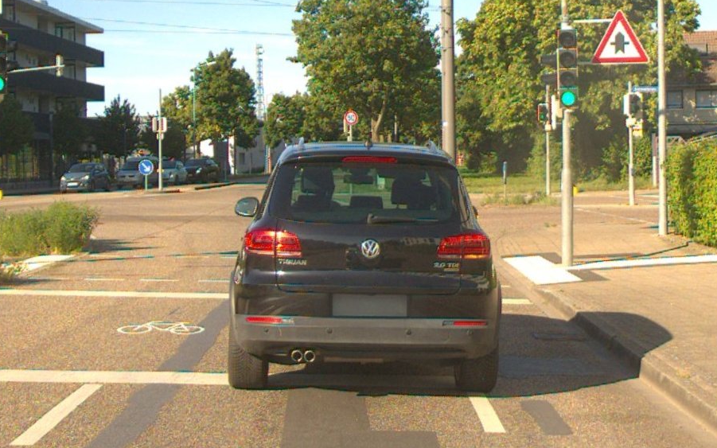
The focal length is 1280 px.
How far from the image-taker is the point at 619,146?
48777 millimetres

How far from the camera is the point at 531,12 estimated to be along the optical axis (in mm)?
50651

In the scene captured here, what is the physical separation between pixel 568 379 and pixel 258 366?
243 cm

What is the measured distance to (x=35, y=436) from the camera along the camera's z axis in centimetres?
719

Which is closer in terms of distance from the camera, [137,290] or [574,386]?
[574,386]

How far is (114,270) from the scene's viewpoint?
1790cm

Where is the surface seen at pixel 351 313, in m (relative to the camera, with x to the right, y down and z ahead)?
(-0.04, 0.52, 7.98)

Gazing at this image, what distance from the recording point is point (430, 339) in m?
7.99

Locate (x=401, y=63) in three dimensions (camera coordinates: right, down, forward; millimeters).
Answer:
(2333, -8295, 69316)

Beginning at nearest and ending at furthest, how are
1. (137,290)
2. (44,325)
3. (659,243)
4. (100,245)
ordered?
(44,325)
(137,290)
(659,243)
(100,245)

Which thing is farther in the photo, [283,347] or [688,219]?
[688,219]

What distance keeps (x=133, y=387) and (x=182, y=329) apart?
2940mm

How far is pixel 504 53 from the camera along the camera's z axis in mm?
49309

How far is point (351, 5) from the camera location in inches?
2602

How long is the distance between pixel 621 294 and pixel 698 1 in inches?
1493

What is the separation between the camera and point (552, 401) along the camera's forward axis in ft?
27.8

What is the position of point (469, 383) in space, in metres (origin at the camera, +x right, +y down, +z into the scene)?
(0.75, 1.02, 8.65)

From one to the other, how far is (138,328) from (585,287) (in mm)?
5352

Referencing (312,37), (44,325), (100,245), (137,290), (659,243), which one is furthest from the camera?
(312,37)

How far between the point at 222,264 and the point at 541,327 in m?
7.68

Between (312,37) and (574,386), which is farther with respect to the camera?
(312,37)

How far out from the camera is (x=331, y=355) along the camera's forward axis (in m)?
8.08

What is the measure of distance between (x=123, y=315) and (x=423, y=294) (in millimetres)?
5729
